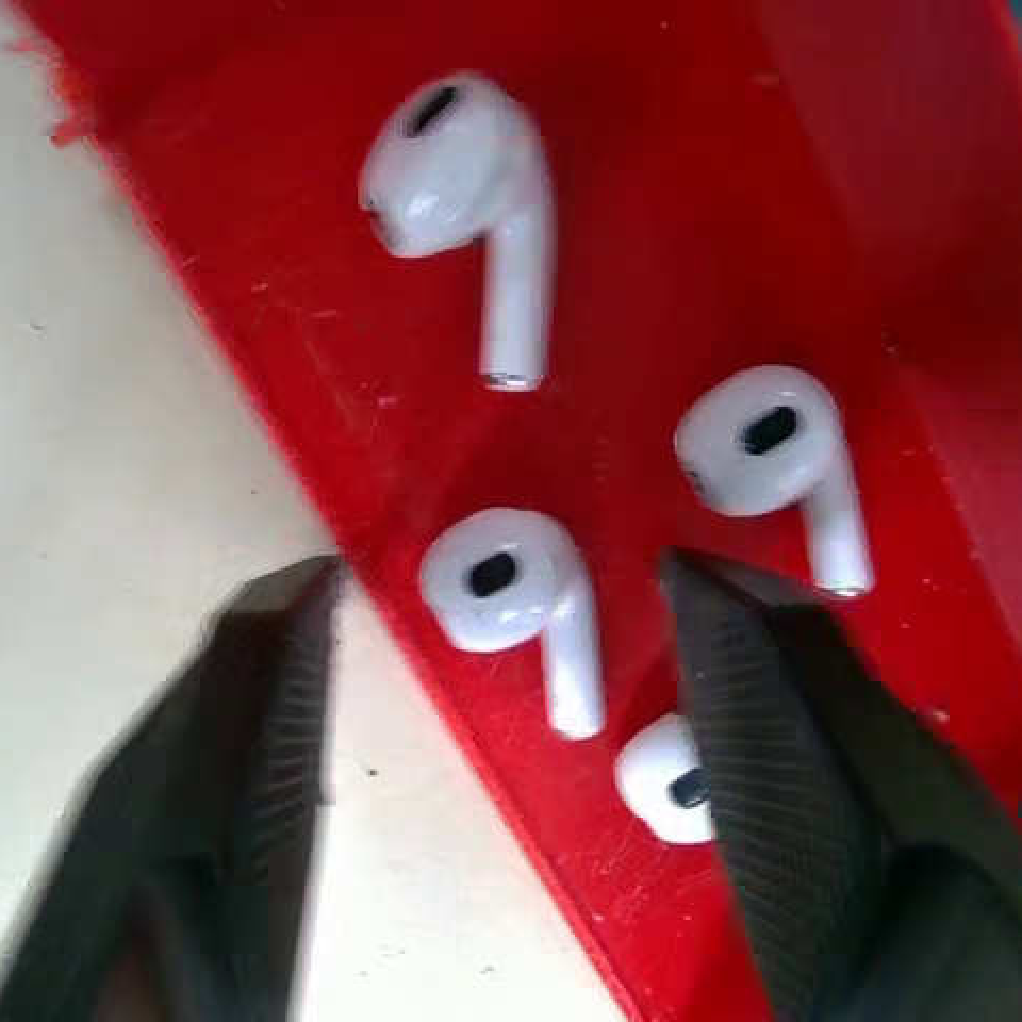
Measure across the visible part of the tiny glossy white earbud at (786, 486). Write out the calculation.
True size ≈ 1.8 cm
Opposite edges: (711, 506), (851, 469)
Size in the image = sqrt((851 - 711)^2 + (506 - 469)^2) = 145 px
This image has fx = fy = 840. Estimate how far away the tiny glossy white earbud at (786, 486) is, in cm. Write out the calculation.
Depth = focal length * true size / size in the image = 840 * 1.8 / 145 = 10.4 cm
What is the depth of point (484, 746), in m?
0.117
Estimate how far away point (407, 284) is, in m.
0.103
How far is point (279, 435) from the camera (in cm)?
10.7
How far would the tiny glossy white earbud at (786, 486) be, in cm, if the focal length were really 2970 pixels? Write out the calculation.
Depth = focal length * true size / size in the image = 2970 * 1.8 / 145 = 36.9 cm
